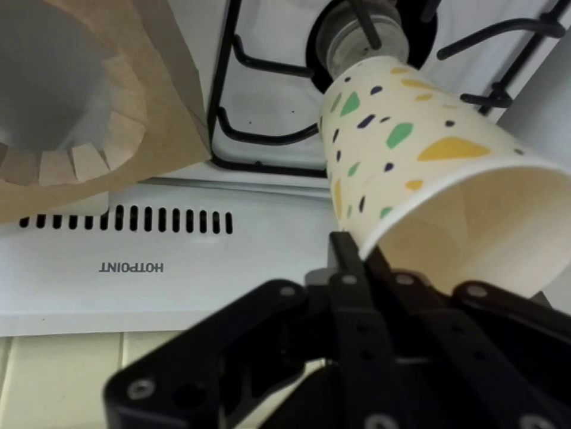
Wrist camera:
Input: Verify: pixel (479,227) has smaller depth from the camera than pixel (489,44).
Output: Yes
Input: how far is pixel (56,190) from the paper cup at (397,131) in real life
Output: About 5.9 in
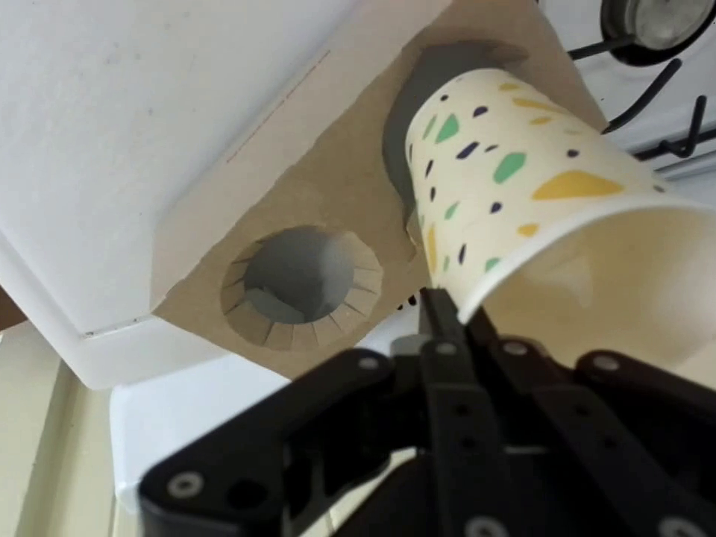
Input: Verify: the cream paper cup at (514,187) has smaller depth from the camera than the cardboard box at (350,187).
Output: Yes
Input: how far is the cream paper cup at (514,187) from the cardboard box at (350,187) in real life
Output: About 4.1 in
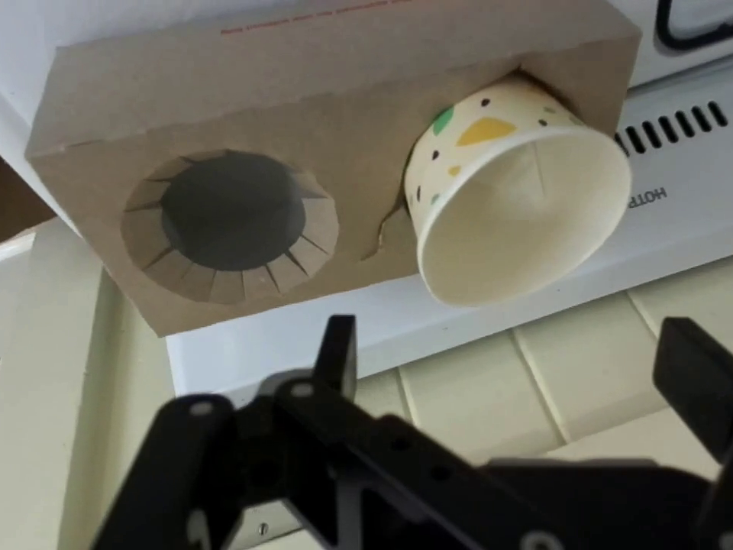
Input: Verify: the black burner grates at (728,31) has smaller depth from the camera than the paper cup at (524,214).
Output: No
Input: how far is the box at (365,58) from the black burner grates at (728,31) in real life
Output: About 11.0 in
